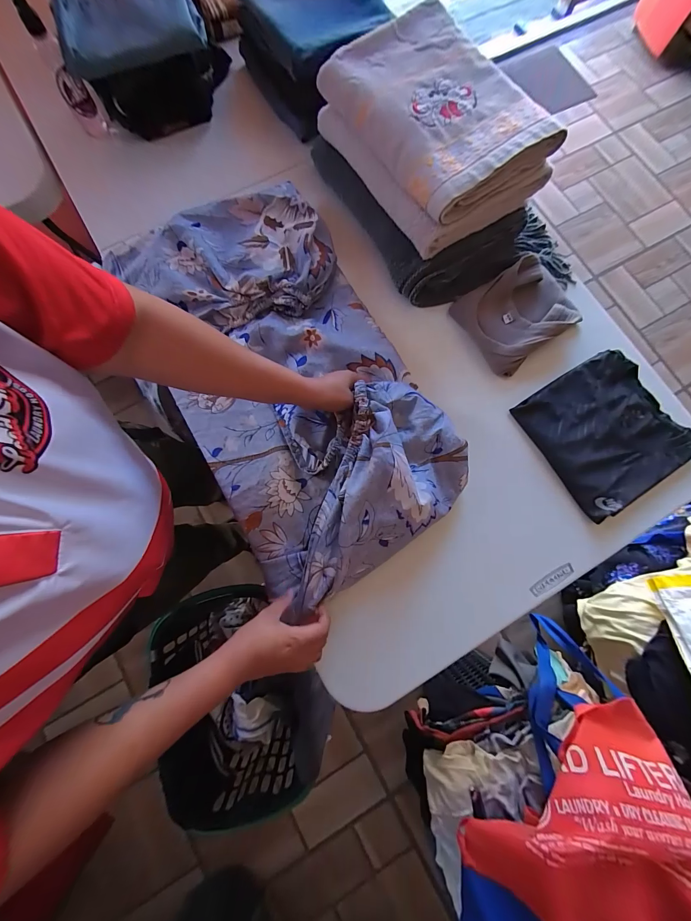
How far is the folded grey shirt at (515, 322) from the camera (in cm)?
57.1
